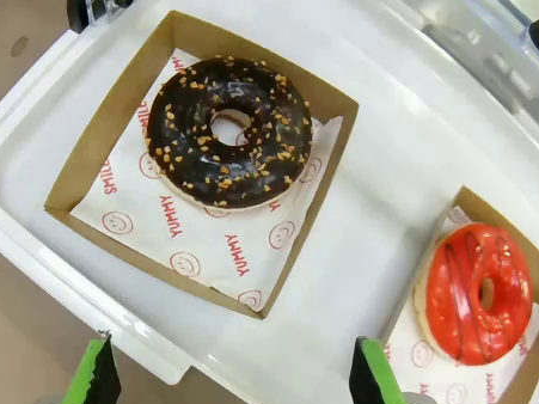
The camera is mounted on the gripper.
Moving the red glazed donut at (472, 297) over to the dark chocolate donut at (220, 175) requires a horizontal shift in the frame to the left.
Along the image's vertical axis, the red glazed donut at (472, 297) is displaced from the dark chocolate donut at (220, 175) in this direction: down.
